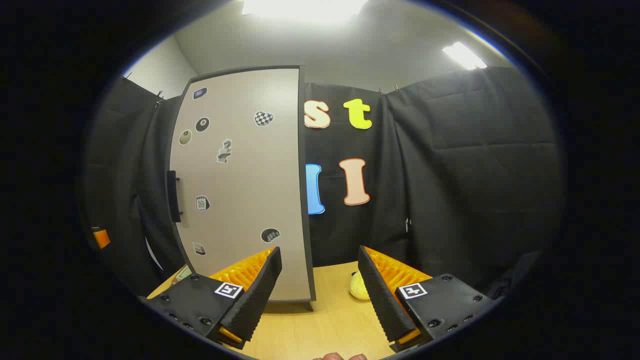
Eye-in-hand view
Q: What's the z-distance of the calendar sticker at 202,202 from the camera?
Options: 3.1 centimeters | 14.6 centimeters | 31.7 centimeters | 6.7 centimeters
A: 31.7 centimeters
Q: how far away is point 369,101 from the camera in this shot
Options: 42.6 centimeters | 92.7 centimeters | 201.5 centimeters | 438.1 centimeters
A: 92.7 centimeters
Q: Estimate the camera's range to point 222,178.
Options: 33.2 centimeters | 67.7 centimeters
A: 33.2 centimeters
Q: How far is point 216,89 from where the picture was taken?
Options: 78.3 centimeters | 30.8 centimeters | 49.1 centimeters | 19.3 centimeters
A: 30.8 centimeters
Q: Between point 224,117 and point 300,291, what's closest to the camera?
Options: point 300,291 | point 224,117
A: point 224,117
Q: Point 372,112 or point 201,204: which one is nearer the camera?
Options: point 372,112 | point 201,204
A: point 201,204
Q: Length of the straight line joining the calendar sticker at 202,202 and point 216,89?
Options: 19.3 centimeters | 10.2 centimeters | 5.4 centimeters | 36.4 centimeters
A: 36.4 centimeters
